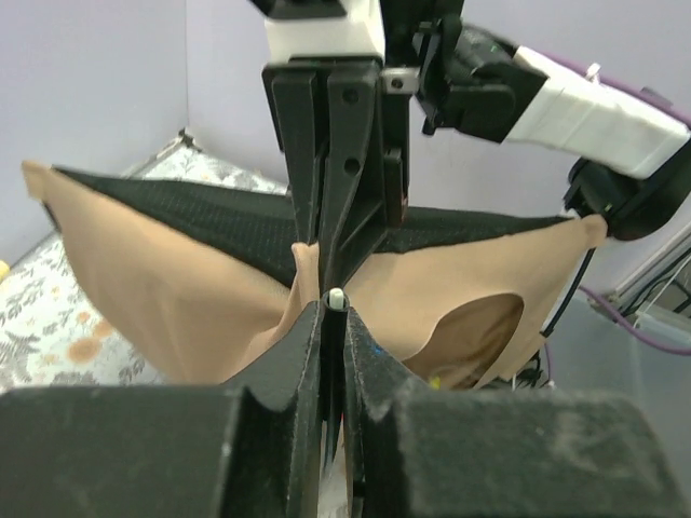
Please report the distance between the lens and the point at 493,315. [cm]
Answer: Looks like 44.0 cm.
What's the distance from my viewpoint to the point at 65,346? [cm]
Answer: Depth: 58.6 cm.
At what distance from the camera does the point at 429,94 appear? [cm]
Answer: 29.8 cm, roughly.
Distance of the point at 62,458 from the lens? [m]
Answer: Approximately 0.030 m.
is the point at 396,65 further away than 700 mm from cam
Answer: No
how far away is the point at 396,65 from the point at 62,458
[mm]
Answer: Estimated: 284 mm.
